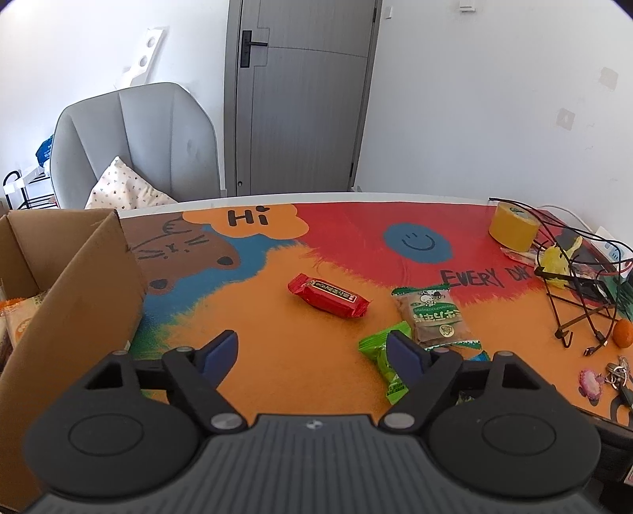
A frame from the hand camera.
- After rotating this photo by 360 degrees, is the grey chair seen at (135,146) to the right or left of the yellow tape roll seen at (513,227)?
- left
- If an editor dragged the two together until they overlapped, respecting occlusion by depth, which of the yellow tape roll seen at (513,227) or the green-edged wrapper seen at (435,316) would stay fully visible?
- the green-edged wrapper
- If this scene were split into depth-ordered layers for compositing, would the layer for the grey chair seen at (135,146) sit above the layer for the green-edged wrapper seen at (435,316)?
- no
- Going from the top of the image toward the bottom, which do you get to later: the green-edged wrapper seen at (435,316) or the grey chair seen at (135,146)?
- the green-edged wrapper
- Seen through the front of a slide of this image, which side holds the green-edged wrapper seen at (435,316), right or left?
- right
- Which side of the cardboard box seen at (79,285) do I nudge, left or right, so it ends up farther from the middle of the image?
- right
